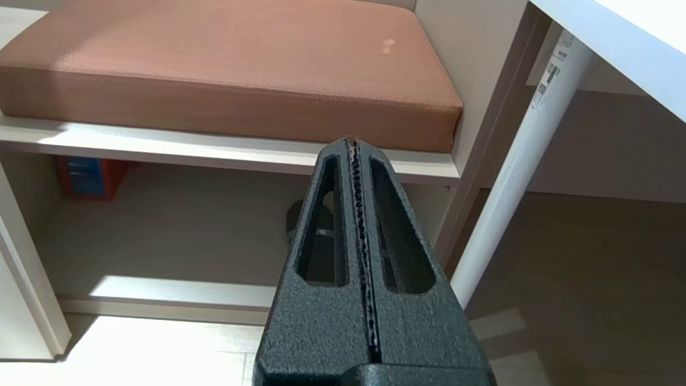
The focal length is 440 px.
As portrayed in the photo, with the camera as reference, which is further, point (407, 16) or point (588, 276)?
point (588, 276)

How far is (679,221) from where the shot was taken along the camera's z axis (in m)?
1.345

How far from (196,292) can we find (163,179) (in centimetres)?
35.2

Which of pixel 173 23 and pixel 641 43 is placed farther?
pixel 173 23

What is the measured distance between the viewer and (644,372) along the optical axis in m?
0.962

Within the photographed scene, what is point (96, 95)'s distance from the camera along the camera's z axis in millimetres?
600

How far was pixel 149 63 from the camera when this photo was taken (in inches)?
23.85

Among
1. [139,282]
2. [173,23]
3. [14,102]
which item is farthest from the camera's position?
[139,282]

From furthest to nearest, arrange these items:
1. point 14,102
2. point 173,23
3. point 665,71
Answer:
point 173,23
point 14,102
point 665,71

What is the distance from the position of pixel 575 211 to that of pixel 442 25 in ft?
2.546

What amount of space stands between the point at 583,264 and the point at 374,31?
2.606 feet

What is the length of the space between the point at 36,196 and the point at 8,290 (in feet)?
0.923

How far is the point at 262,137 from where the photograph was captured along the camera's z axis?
0.654m

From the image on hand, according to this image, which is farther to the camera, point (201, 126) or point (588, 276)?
point (588, 276)

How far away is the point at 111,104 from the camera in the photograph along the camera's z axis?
61.0 cm

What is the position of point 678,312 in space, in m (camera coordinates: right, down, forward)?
(0.776, 0.276, 1.097)

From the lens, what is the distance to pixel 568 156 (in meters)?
1.287

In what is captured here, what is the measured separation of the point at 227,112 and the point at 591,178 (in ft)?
3.757

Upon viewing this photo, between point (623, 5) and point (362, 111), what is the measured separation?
340mm

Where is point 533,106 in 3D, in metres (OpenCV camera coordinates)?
(0.218, -0.100, 0.524)

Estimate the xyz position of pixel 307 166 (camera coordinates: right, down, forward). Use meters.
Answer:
(-0.051, -0.038, 0.630)

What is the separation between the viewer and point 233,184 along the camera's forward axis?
1.080 m

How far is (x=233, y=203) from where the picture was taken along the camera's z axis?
3.381 feet
